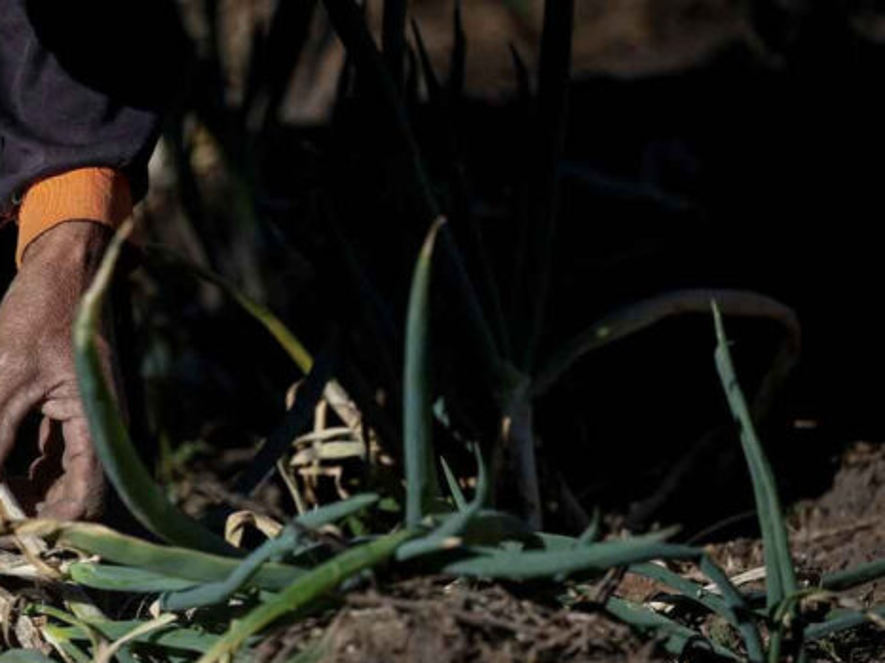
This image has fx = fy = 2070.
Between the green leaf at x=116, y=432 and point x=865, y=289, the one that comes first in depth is the green leaf at x=116, y=432.
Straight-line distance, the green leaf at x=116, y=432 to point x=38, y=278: twenty-one centimetres.
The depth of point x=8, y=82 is one hundred twenty-seven centimetres.
